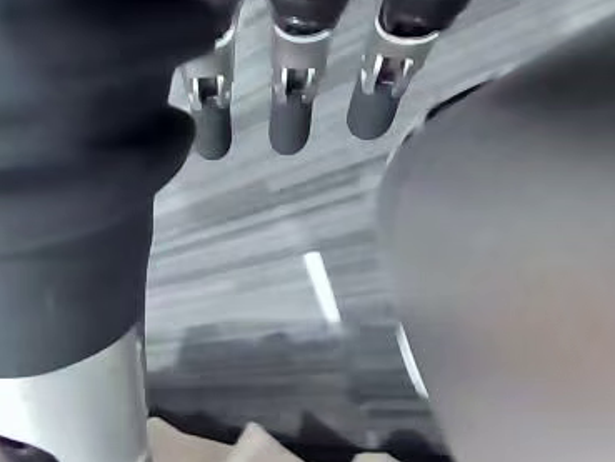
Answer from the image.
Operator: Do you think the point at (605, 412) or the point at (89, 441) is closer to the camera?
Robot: The point at (89, 441)
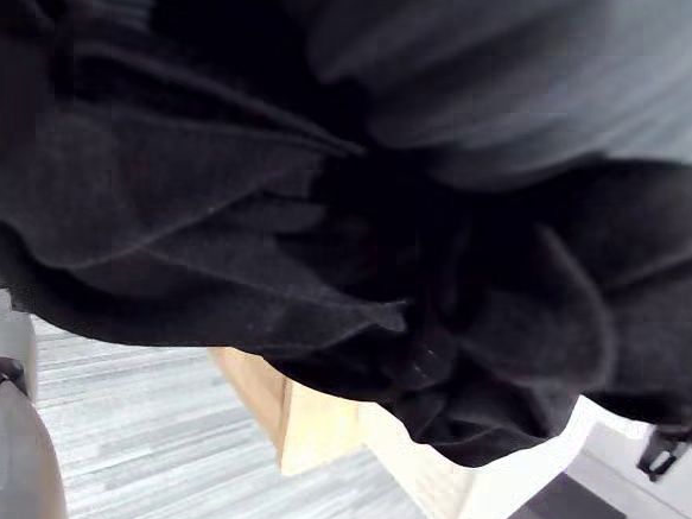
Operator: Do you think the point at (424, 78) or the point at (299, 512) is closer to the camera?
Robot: The point at (424, 78)
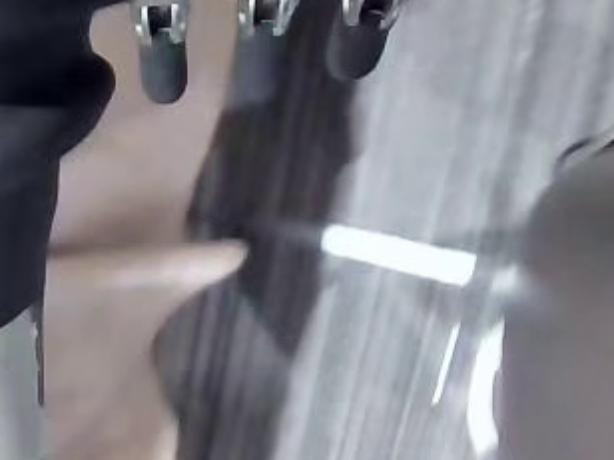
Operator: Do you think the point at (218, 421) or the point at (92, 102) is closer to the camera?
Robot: The point at (92, 102)
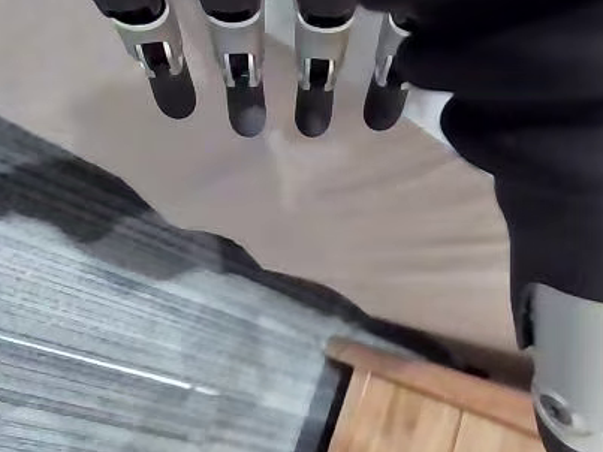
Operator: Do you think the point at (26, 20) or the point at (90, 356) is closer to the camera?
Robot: The point at (26, 20)
